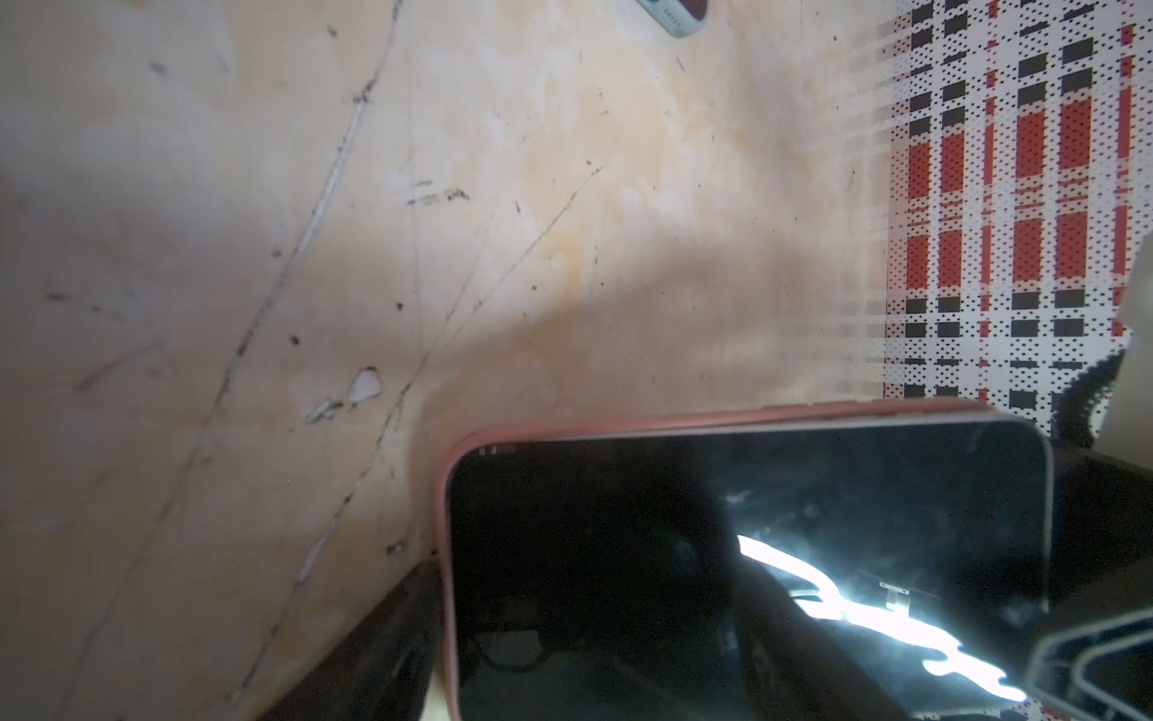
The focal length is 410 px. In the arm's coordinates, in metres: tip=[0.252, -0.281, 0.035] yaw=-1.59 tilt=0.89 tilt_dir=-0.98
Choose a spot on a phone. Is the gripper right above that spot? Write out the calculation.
Phone: pixel (718, 564)
Going straight down, the gripper lands at: (570, 584)
Gap right in the image ≈ 0.029 m
Gap up in the image ≈ 0.002 m
Image right, in the arm's axes = (cos(yaw), sin(yaw)) = (cos(-1.59), sin(-1.59)) = (-0.019, -1.000)
Image up, in the arm's axes = (-sin(yaw), cos(yaw)) = (1.000, -0.019)
Move = gap right × image right + gap up × image up = 0.029 × (-0.019, -1.000) + 0.002 × (1.000, -0.019) = (0.001, -0.029) m
New position = tip + move = (0.252, -0.281) + (0.001, -0.029) = (0.253, -0.310) m
Length of the move = √(0.001² + (-0.029)²) = 0.029 m
Lined up (within 0.02 m)? 0.029 ≥ 0.02, so no
